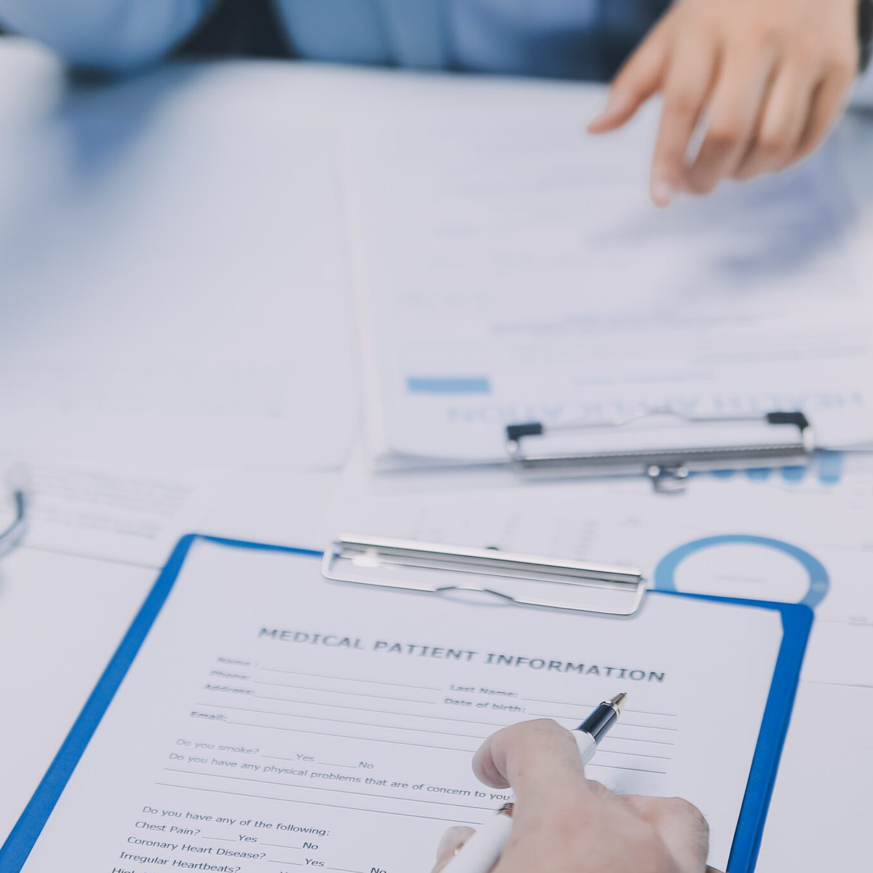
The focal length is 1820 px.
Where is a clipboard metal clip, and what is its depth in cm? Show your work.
Location: (485, 574)
Edges: (321, 558), (641, 591)
Span in the image = √((641 − 321)² + (591 − 558)²) = 322 px
Physical span ≈ 11.8 cm
Depth = focal length × physical span ÷ span in the image = 1820 × 11.8 ÷ 322 = 66.7 cm
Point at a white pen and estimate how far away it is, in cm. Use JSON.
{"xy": [489, 844], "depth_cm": 53.8}
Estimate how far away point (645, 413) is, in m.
0.72
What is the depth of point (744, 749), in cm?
59.8
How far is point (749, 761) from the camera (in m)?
0.59
